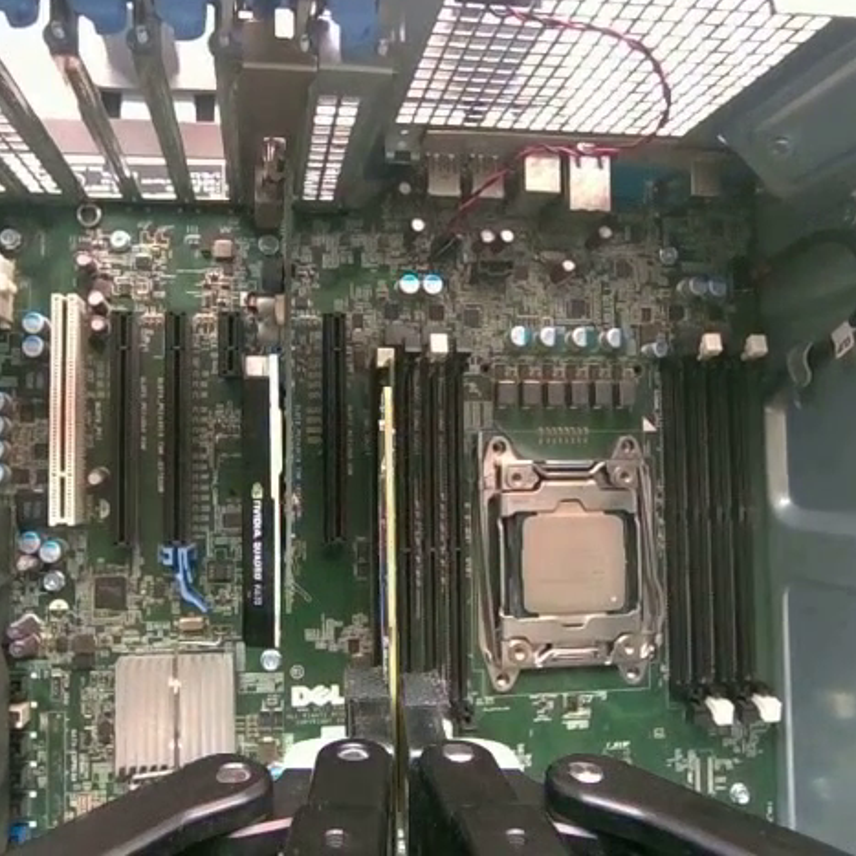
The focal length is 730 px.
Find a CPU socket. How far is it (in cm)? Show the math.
Location: (570, 589)
Edges: (562, 460), (574, 665)
Apparent size = √((574 - 562)² + (665 - 460)²) = 205 px
Real size ≈ 8.3 cm
Depth = focal length · real size / apparent size = 730 · 8.3 / 205 = 29.6 cm
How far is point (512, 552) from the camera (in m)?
0.294
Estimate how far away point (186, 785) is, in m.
0.101
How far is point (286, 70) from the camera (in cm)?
18.6
